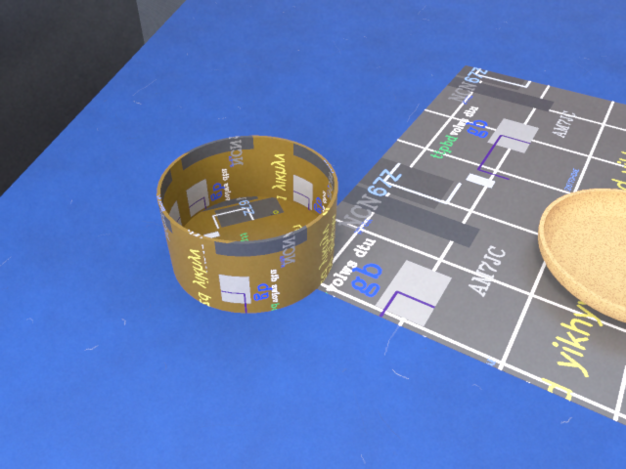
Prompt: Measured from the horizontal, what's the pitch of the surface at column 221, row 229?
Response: 0 deg

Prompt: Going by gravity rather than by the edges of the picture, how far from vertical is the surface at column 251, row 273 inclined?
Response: 1 deg

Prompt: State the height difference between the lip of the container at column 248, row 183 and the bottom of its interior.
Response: 44 mm

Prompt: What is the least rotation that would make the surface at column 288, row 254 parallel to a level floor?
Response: 89 deg

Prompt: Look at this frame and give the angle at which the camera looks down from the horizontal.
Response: 41 deg

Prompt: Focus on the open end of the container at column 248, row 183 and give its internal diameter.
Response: 92 mm

